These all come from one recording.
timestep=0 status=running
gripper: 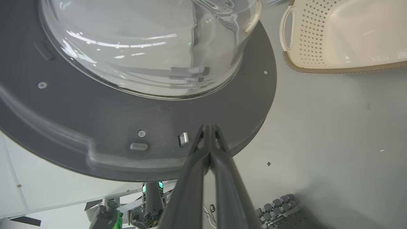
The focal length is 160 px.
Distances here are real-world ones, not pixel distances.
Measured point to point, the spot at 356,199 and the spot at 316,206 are nine centimetres apart.
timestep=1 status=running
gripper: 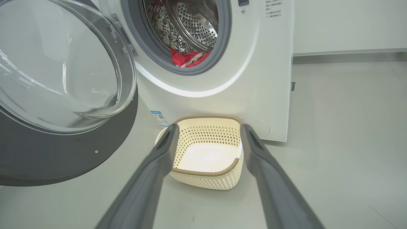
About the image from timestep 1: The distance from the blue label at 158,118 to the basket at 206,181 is thirty-eight centimetres.
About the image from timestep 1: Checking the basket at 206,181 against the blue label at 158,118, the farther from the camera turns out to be the blue label.
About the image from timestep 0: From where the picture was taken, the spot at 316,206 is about thirty-eight centimetres away.
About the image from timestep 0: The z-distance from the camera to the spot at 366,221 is twenty-nine centimetres.
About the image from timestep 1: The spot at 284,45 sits twenty-nine centimetres from the camera.
